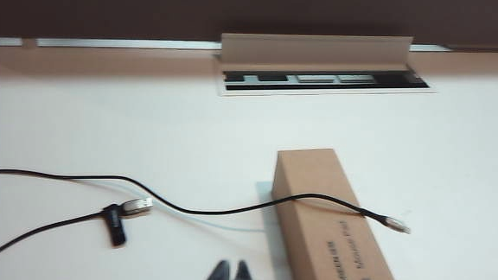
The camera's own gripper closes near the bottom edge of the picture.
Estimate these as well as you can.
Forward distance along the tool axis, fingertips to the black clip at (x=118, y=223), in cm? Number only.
23.1
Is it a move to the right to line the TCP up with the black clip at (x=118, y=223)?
Nope
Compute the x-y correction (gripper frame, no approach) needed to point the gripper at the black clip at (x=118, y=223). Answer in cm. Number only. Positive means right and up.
[-14.8, -20.7]
